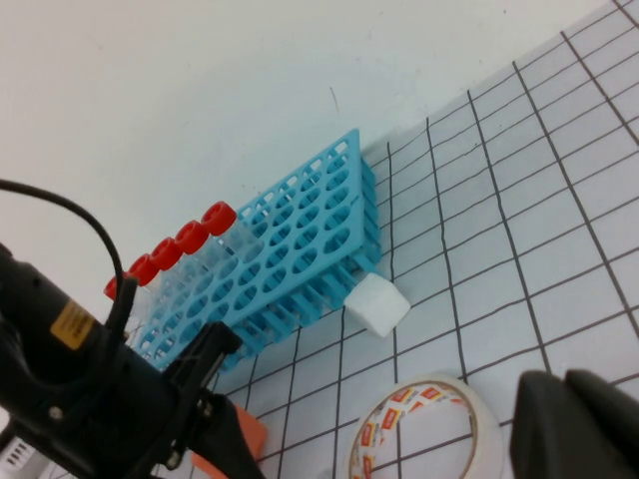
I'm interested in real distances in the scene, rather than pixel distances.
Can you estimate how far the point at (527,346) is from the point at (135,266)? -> ~13.2 in
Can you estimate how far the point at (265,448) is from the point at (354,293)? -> ~4.6 in
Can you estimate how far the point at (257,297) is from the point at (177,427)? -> ~6.5 in
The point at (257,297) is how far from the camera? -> ~17.5 in
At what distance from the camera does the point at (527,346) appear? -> ~12.4 in
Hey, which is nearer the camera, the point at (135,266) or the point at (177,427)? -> The point at (177,427)
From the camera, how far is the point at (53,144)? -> ~23.8 in
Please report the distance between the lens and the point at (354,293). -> ~15.7 in
